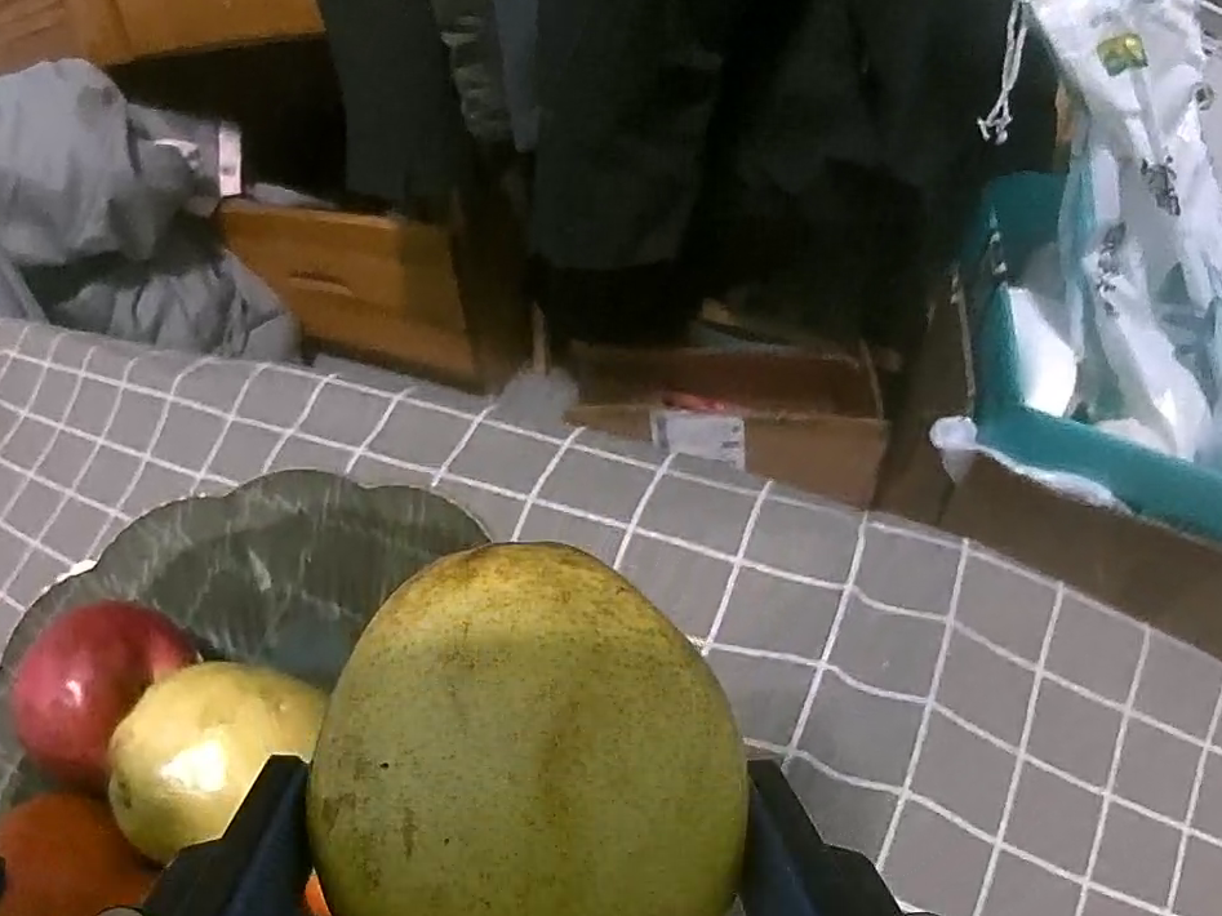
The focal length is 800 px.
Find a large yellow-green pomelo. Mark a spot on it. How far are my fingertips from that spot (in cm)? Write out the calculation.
Where the fingertips would meet: pixel (526, 793), depth ≈ 12.9 cm
Large yellow-green pomelo: pixel (528, 773), depth ≈ 9.2 cm
Forward = object depth − fingertip depth = 9.2 − 12.9 = -3.7 cm
Right of the fingertips ≈ 0.0 cm
Down from the fingertips ≈ -1.3 cm
Total distance = √(forward² + right² + down²) = √((-3.7)² + 0.0² + (-1.3)²) = 3.9 cm
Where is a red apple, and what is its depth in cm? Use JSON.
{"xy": [98, 656], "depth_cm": 23.7}
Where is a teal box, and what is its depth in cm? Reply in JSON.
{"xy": [1195, 499], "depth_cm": 31.3}
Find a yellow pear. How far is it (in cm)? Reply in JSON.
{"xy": [199, 732], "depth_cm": 21.1}
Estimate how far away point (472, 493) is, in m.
0.311
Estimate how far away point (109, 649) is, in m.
0.240
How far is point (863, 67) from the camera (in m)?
0.400
